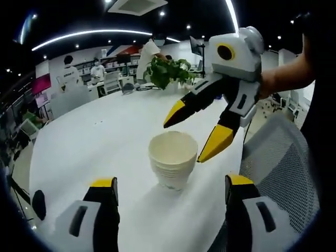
From the camera, how far is the point at <118, 58>?
303.5 centimetres
From the camera, how far is the potted plant @ <168, 70>?
70.7 centimetres
From the camera, how far is the point at <159, 123>?
45.7 centimetres
From the camera, how far is the white round table @ <89, 142>?
34.8 centimetres
From the camera, how far is the point at <95, 150>?
31.1 centimetres
From the camera, how far is the point at <217, 116>?
50.9 centimetres
The point at <216, 66> is how far from the camera?
14.9 centimetres
